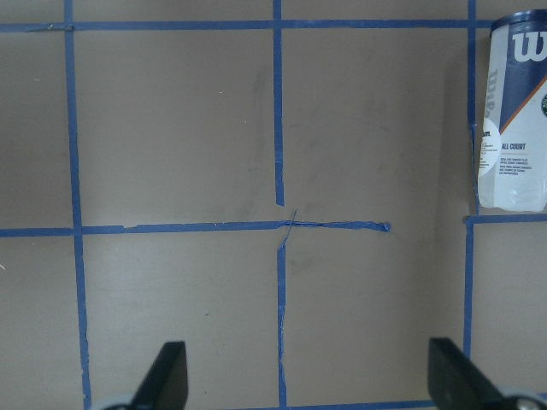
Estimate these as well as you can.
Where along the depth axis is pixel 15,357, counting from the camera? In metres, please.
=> 0.487m.
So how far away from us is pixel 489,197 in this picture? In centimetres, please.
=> 45.0cm.
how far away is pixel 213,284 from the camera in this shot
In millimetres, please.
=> 490mm.
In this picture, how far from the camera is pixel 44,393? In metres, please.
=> 0.492m.
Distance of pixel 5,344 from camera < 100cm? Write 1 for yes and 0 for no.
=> 1
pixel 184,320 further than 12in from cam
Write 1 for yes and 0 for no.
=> 1
